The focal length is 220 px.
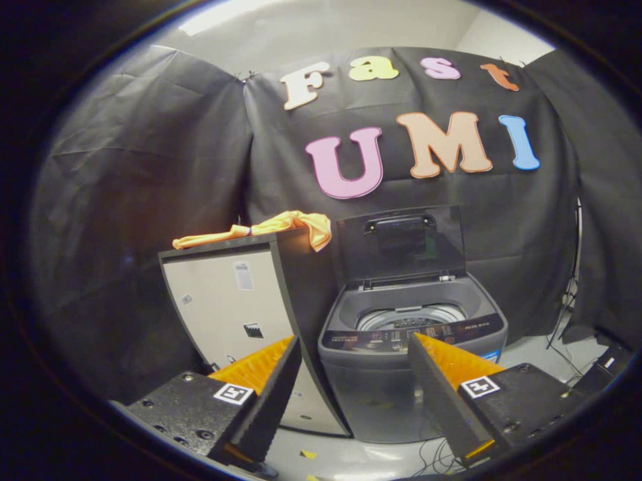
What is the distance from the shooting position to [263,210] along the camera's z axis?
90.4 cm

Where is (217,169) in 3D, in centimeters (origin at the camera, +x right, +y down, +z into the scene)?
(-42.9, -32.9, 78.0)

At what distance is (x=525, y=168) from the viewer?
53.7 centimetres

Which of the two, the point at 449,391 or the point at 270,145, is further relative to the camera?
the point at 270,145

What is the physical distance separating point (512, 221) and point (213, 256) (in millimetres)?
964

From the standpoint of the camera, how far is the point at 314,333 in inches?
16.62

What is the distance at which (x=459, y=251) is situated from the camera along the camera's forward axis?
51.0 centimetres

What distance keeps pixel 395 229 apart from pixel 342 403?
1.746 feet

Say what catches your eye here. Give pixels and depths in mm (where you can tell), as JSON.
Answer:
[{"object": "grey top-loading washing machine", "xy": [406, 377]}, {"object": "dark cabinet", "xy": [237, 301], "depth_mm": 409}]

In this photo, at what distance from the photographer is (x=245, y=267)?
38.4 centimetres

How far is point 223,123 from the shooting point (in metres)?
0.767

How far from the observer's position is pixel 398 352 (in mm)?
295

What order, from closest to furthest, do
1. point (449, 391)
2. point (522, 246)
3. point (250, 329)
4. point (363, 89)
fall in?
point (449, 391) < point (250, 329) < point (522, 246) < point (363, 89)

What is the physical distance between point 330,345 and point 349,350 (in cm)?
3.9

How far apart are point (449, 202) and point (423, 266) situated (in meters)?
0.327

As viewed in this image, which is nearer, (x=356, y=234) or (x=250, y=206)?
(x=356, y=234)

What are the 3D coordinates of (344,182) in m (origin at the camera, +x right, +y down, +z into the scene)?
(0.081, -0.252, 0.793)

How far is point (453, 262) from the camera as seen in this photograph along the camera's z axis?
51.8 cm
